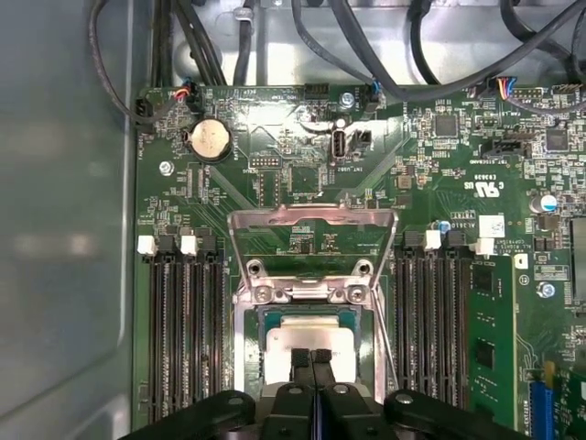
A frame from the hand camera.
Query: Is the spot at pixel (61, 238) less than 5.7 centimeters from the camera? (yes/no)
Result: No.
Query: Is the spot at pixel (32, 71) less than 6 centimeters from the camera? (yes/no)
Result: No.
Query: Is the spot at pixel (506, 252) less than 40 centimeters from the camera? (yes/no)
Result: Yes.
